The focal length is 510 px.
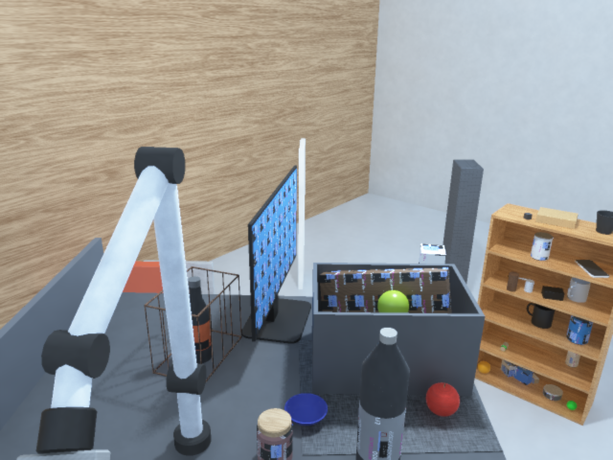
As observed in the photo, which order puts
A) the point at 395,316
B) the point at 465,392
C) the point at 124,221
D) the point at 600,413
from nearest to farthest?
the point at 124,221 < the point at 395,316 < the point at 465,392 < the point at 600,413

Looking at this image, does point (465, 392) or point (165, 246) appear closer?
point (165, 246)

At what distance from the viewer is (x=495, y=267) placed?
8.244 ft

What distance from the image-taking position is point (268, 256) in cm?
131.2

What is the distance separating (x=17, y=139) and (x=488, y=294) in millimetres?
2474

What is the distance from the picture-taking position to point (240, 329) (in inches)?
55.85

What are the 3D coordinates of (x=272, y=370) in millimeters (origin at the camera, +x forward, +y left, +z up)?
(1300, 87, -357)

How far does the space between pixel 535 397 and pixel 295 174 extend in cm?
174.0

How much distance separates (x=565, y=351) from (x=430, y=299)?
5.254 feet

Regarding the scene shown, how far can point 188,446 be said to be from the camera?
103.0 cm

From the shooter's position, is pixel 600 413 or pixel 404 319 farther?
pixel 600 413

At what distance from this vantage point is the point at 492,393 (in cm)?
249.8

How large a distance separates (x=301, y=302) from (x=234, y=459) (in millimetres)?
615

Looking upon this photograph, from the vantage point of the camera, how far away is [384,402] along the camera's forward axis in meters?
0.917

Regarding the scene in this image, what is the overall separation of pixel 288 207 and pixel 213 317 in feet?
1.308

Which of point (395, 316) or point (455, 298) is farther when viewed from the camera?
point (455, 298)

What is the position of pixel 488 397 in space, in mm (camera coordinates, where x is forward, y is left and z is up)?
(2472, -878, -809)

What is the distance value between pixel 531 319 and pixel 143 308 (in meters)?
1.821

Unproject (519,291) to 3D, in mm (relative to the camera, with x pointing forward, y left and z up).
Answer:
(2350, -980, -284)

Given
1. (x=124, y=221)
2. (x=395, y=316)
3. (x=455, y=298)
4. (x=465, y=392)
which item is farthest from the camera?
(x=455, y=298)

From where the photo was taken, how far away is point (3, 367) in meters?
1.109

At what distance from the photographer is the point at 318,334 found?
1154 mm

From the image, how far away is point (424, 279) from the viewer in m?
1.236
